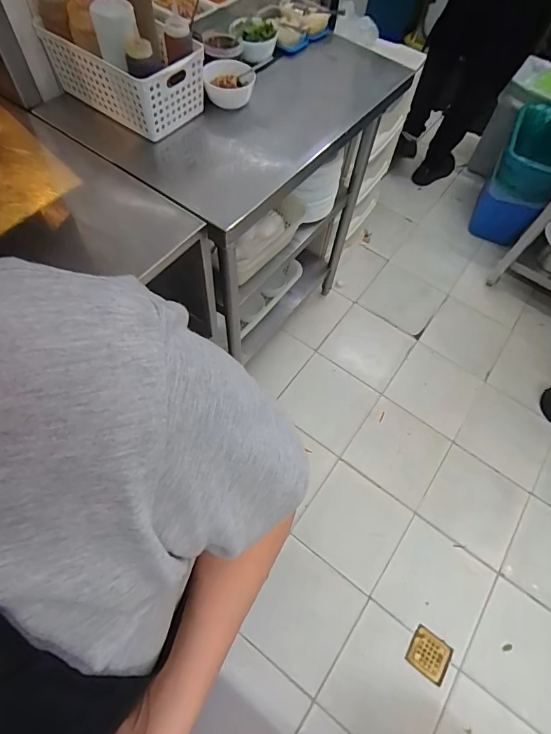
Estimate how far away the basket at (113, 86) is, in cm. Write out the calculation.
Edges: (37, 36), (203, 57)
Actual size ~ 31.2 cm
Size in the image = sqrt((203 - 37)**2 + (57 - 36)**2) = 167 px
Focal length ~ 400 px
Depth = focal length * actual size / size in the image = 400 * 31.2 / 167 = 74.7 cm
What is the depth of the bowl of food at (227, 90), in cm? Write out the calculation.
Edges: (203, 82), (255, 82)
Actual size ~ 10.5 cm
Size in the image = 255 - 203 = 52 px
Depth = focal length * actual size / size in the image = 400 * 10.5 / 52 = 80.8 cm
